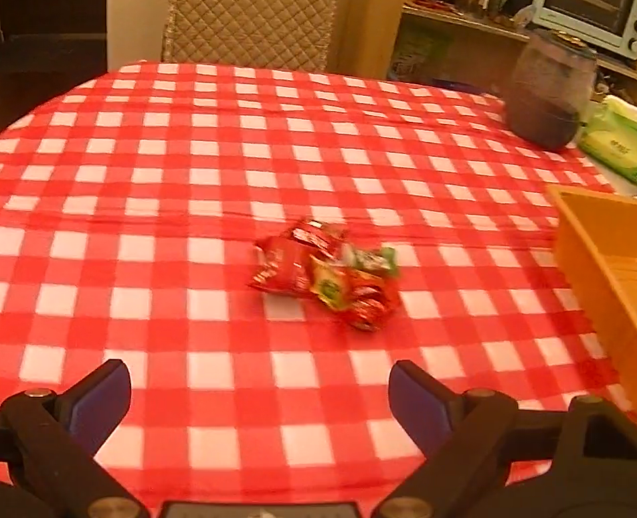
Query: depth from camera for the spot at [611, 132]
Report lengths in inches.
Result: Around 27.3 inches.
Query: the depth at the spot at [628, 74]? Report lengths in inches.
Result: Around 49.2 inches.
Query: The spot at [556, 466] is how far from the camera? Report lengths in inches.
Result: Around 2.7 inches.
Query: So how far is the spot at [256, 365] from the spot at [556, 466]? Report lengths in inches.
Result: Around 10.5 inches.
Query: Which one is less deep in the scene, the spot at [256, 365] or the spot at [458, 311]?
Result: The spot at [256, 365].
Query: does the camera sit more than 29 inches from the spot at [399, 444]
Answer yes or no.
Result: No.
